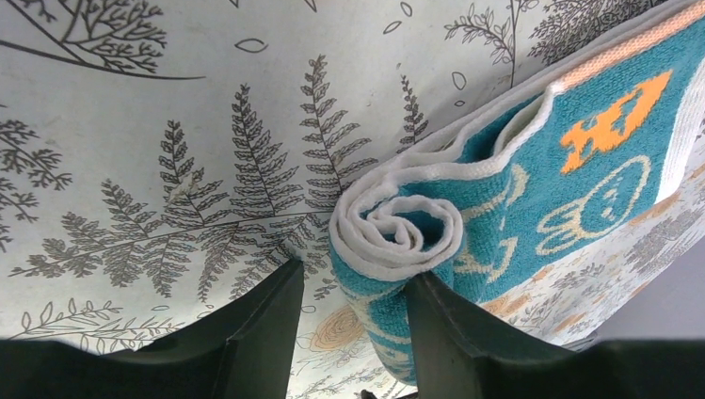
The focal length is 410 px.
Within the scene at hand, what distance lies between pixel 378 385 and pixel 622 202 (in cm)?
19.8

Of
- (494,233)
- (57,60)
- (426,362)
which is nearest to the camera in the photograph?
(57,60)

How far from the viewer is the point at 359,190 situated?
0.421 ft

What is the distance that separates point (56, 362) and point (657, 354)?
0.166 ft

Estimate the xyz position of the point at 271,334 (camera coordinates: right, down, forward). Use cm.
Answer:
(-2.0, 3.3, 9.8)

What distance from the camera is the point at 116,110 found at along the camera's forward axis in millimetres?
85

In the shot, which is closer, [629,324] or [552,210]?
[552,210]

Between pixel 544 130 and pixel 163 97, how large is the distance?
0.12m

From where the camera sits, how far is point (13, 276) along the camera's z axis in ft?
0.32

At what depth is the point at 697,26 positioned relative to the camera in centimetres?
14.5

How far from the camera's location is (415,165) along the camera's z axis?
132mm

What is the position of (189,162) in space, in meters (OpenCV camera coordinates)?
(-0.040, -0.009, 0.101)

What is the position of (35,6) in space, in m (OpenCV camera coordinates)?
(-0.053, -0.032, 0.069)

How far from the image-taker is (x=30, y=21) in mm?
70

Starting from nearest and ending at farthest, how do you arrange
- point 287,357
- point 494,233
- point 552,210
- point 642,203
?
point 287,357
point 494,233
point 552,210
point 642,203

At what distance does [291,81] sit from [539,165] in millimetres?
106

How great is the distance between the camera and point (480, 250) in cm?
15.4

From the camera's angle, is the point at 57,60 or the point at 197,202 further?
the point at 197,202

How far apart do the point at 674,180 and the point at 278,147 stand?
0.23 m

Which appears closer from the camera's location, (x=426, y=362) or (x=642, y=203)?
(x=426, y=362)

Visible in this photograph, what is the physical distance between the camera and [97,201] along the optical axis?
0.10 metres

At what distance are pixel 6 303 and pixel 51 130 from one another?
52 millimetres

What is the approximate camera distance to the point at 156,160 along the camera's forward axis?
0.317 ft
